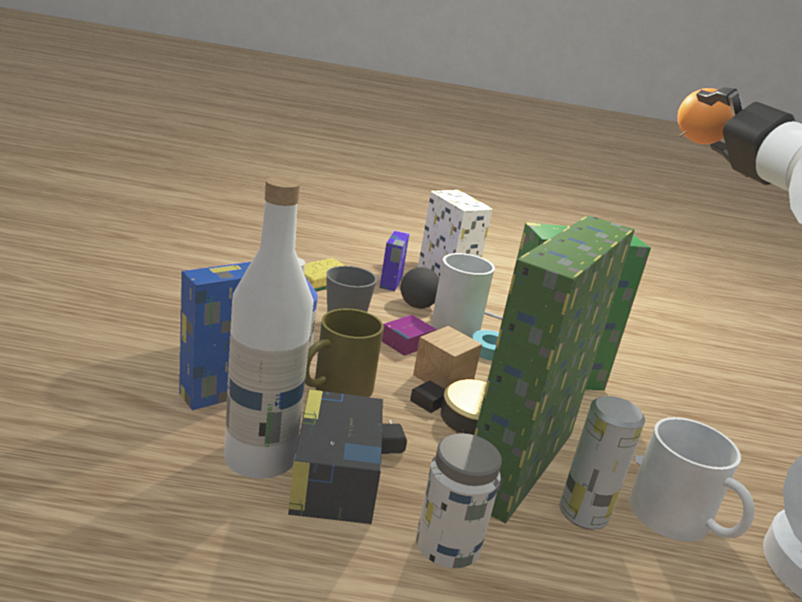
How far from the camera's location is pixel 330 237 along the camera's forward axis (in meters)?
1.363

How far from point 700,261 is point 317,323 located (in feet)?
3.196

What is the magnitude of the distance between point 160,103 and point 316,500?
1.852m

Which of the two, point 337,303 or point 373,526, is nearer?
point 373,526

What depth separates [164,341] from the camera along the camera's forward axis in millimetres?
924

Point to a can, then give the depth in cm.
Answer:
(601, 461), 68.0 cm

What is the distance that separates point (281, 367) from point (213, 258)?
1.899 feet

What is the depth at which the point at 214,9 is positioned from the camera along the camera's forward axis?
3573mm

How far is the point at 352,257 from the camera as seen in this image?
4.210ft

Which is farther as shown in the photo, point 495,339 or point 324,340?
point 495,339

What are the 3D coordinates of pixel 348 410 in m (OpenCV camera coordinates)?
(-0.054, 0.114, 0.731)

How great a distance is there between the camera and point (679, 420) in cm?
76.1

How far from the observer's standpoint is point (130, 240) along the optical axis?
120.3 cm

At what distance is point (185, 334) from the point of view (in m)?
0.777

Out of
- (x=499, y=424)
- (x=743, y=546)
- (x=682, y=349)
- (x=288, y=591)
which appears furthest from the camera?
(x=682, y=349)

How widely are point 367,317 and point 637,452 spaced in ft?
1.219

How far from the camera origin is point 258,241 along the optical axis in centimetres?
128.8

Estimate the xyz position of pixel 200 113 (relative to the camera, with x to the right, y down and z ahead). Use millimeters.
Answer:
(-616, -575, 2148)
